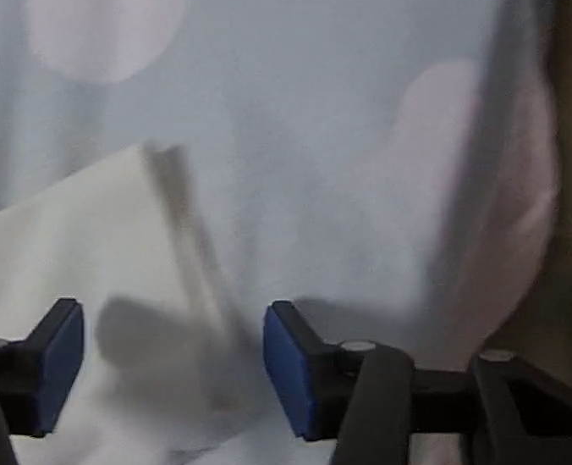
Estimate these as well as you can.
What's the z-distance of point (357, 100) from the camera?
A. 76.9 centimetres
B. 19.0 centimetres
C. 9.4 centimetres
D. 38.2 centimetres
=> B. 19.0 centimetres
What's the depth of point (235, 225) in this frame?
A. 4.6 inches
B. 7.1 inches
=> B. 7.1 inches
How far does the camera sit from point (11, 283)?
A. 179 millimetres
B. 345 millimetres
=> A. 179 millimetres
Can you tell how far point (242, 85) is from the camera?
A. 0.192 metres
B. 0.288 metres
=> A. 0.192 metres
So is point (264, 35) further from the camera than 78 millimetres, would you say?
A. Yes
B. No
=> A. Yes
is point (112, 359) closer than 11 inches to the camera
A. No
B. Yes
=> B. Yes
